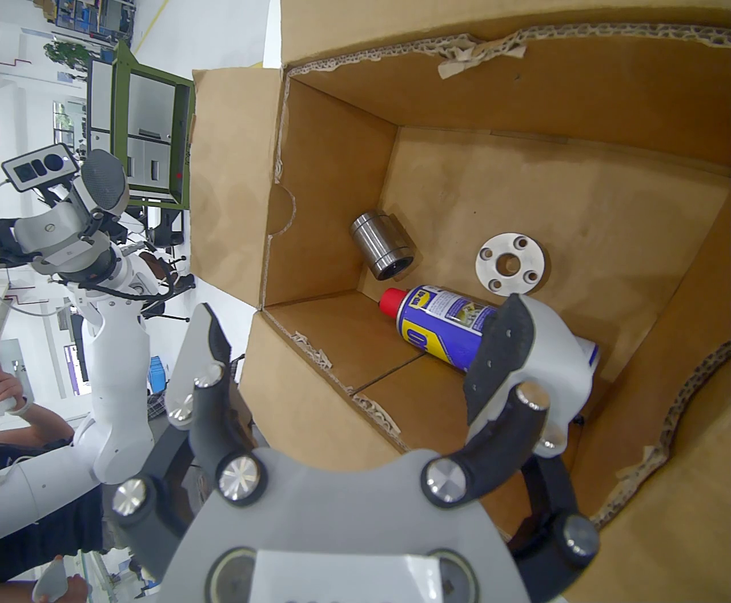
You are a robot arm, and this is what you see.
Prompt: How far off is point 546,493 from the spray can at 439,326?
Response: ~18.4 centimetres

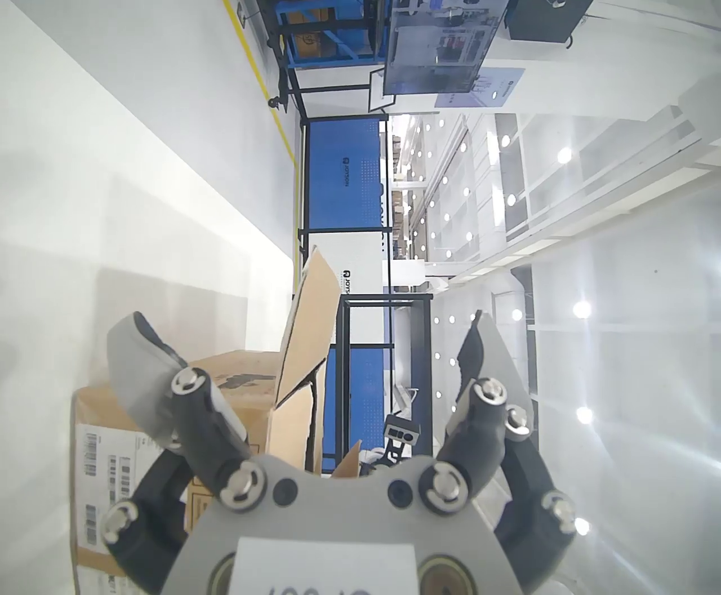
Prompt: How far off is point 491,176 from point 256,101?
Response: ~405.2 centimetres

